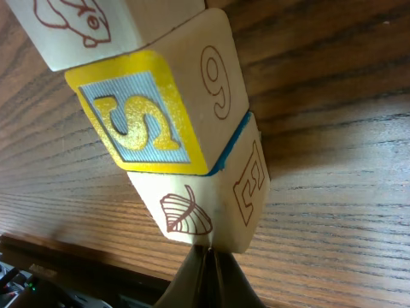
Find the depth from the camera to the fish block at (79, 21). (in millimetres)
around 50 mm

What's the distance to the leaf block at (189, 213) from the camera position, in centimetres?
around 7.9 cm

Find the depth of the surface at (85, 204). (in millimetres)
around 185 mm

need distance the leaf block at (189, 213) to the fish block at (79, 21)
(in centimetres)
around 5.3 cm

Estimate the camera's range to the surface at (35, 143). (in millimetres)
around 161 mm

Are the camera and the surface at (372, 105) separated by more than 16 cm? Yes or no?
no

